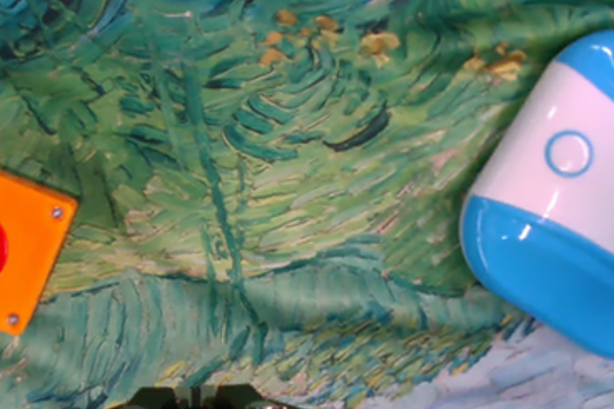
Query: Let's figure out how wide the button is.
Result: 1.0 in
